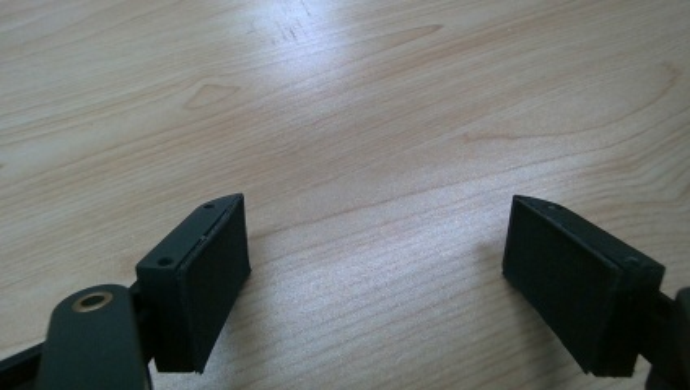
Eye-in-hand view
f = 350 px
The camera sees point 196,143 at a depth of 0.12 meters.
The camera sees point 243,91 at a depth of 0.14 meters.
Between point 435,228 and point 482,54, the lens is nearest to point 435,228.
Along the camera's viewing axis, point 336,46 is 0.15 meters out.
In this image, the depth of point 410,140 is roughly 0.12 meters.
